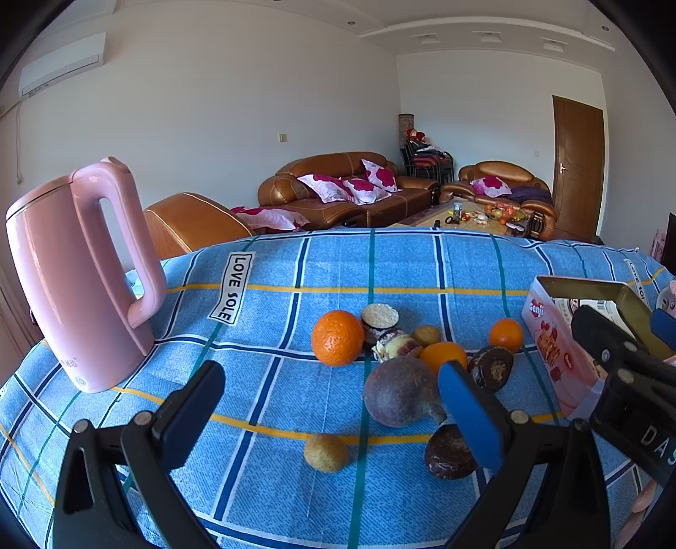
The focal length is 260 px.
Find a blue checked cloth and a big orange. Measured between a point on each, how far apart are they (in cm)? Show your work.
Blue checked cloth: at (247, 481), depth ~ 12.3 cm
Big orange: at (339, 330), depth ~ 19.6 cm
Difference in the image plane ~ 10.6 cm
Depth difference = 19.6 - 12.3 = 7.3 cm
Total distance = sqrt(difference in the image plane**2 + depth difference**2) = sqrt(10.6**2 + 7.3**2) = 12.9 cm
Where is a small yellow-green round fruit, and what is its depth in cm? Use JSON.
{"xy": [327, 454], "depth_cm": 12.5}
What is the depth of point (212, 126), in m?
1.747
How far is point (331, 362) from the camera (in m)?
0.198
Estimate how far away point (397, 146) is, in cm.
370.4
